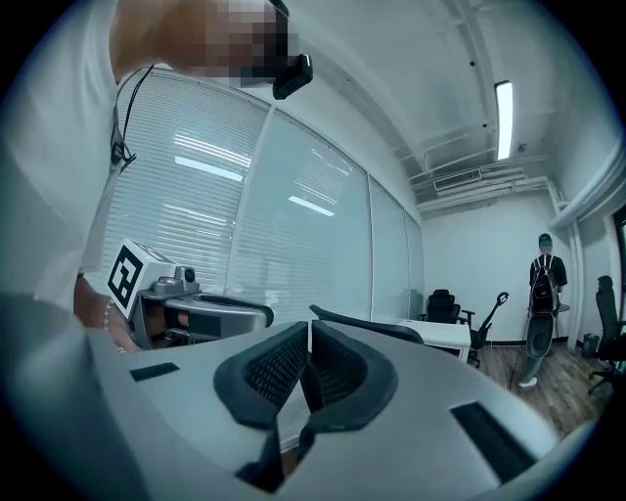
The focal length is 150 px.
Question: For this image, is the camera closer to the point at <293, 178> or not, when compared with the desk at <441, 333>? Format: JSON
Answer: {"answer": true}

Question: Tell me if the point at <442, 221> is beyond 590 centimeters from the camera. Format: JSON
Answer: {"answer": false}

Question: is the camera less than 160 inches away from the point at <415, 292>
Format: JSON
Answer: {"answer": true}

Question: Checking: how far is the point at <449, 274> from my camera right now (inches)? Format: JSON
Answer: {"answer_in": 89.9}

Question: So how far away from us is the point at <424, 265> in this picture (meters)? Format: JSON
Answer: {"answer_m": 2.647}

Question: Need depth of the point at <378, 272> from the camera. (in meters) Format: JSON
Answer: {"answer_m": 1.327}

